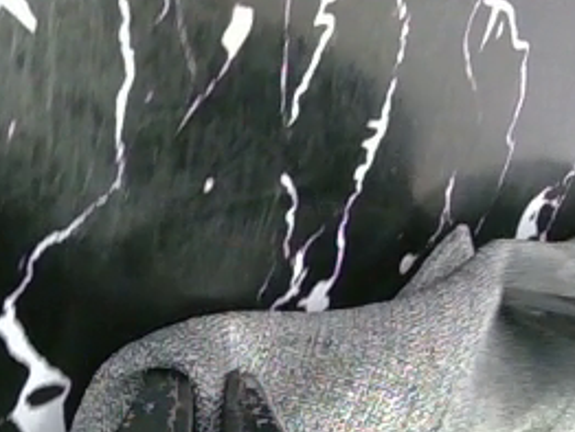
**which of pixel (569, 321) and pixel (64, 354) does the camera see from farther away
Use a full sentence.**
Measured from the camera, the farther of pixel (569, 321) and pixel (64, 354) is pixel (569, 321).

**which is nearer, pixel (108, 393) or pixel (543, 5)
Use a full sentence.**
Of pixel (108, 393) and pixel (543, 5), the camera is closer to pixel (108, 393).

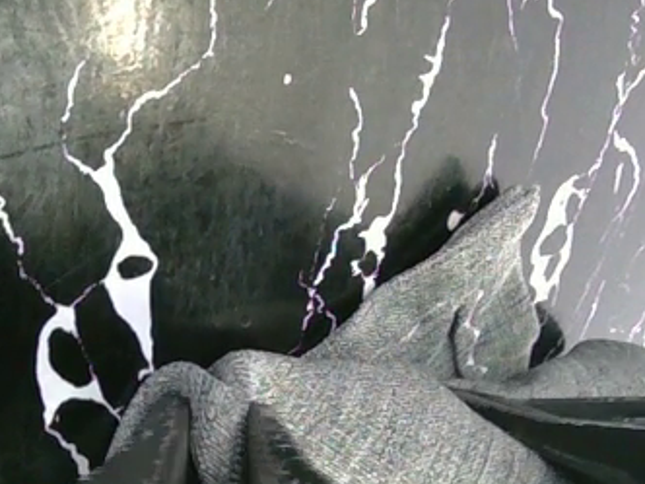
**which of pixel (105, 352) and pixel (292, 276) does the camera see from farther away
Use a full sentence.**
Measured from the camera, the farther of pixel (105, 352) and pixel (292, 276) is pixel (292, 276).

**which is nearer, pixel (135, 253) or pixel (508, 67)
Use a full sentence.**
Of pixel (135, 253) and pixel (508, 67), the camera is closer to pixel (135, 253).

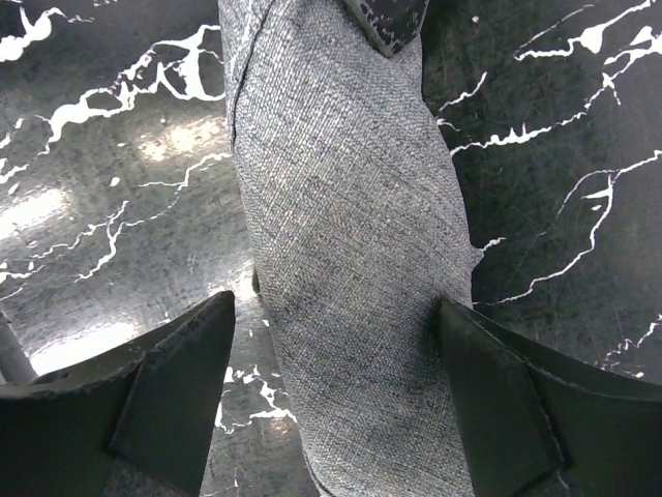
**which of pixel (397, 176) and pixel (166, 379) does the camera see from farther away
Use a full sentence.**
Measured from the camera, the farther of pixel (397, 176) and pixel (166, 379) is pixel (397, 176).

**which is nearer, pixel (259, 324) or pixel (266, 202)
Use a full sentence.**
Of pixel (259, 324) and pixel (266, 202), the camera is closer to pixel (266, 202).

